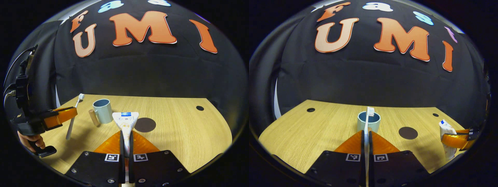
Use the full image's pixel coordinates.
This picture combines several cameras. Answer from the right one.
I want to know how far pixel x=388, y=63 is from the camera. 0.454 metres.
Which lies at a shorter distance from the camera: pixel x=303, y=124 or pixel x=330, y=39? Pixel x=303, y=124.
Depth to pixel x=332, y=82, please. 0.495 metres.
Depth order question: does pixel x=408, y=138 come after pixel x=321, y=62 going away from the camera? Nope.
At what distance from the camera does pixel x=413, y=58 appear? 0.440 metres.
